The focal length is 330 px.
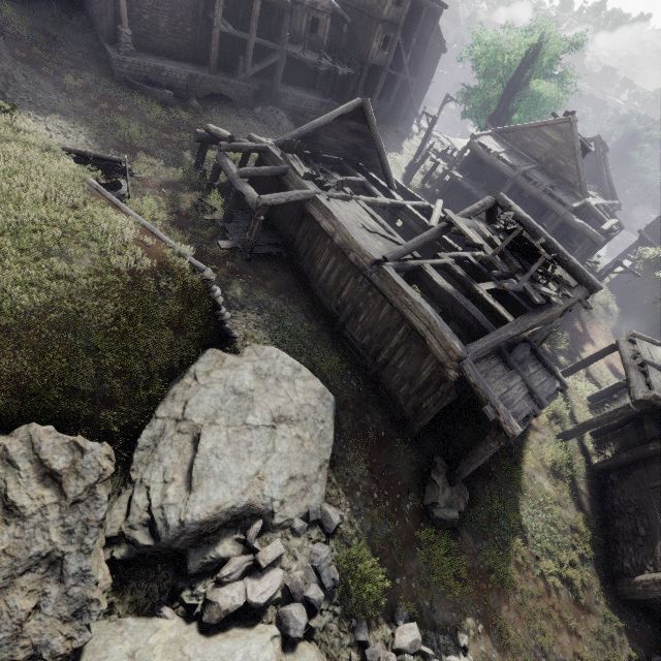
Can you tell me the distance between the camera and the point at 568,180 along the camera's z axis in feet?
75.5

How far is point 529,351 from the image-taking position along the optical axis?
491 inches

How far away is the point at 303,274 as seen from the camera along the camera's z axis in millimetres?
15203

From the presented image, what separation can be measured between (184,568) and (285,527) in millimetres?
2309

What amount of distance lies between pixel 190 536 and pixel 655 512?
1527cm

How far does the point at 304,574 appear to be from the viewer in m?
7.72

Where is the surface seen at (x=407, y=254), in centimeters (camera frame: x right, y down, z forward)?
(291, -287, 1251)

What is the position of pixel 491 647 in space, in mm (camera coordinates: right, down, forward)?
(4225, 8328, 8695)

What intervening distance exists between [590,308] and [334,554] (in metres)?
10.9

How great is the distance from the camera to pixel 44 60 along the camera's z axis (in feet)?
55.4

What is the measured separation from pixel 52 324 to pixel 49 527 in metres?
3.79

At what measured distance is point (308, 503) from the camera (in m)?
8.72

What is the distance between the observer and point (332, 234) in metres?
13.4

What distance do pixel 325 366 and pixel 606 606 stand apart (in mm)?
12017

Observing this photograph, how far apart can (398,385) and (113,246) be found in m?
9.64

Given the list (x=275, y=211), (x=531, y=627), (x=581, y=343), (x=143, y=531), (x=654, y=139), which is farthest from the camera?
(x=654, y=139)

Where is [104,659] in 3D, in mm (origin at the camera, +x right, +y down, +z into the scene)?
(-3862, 5630, 5656)

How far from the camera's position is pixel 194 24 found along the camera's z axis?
20812 mm

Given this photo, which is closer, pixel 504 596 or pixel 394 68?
pixel 504 596

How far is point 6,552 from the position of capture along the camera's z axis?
5223mm

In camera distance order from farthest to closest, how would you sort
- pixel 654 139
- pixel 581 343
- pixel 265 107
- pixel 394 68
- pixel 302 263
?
pixel 654 139 > pixel 394 68 > pixel 265 107 > pixel 581 343 > pixel 302 263

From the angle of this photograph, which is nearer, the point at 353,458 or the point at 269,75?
the point at 353,458

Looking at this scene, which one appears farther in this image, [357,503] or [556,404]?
[556,404]
